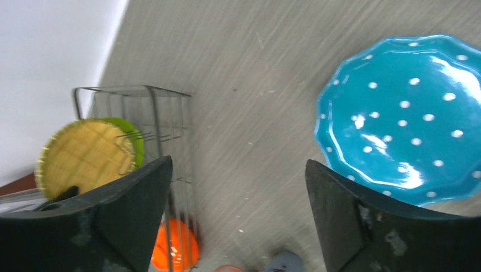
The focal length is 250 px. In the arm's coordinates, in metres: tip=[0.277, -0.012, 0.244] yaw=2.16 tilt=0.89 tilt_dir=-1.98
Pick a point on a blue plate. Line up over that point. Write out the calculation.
Blue plate: at (397, 119)
Where the gripper would land: (330, 126)
Offset right in the picture: about 0.077 m
Offset up in the picture: about 0.014 m
Picture right, in the arm's axes = (cos(yaw), sin(yaw)) = (cos(2.16), sin(2.16)) = (-0.556, 0.831)
Picture up, in the arm's axes = (-sin(yaw), cos(yaw)) = (-0.831, -0.556)
Move = offset right * picture right + offset up * picture up = 0.077 * (-0.556, 0.831) + 0.014 * (-0.831, -0.556) = (-0.054, 0.056) m
New position = tip + move = (0.277, -0.012) + (-0.054, 0.056) = (0.223, 0.044) m
Distance to move = sqrt((-0.054)^2 + 0.056^2) = 0.078 m
Already lined up (within 0.02 m)? 0.078 >= 0.02, so no
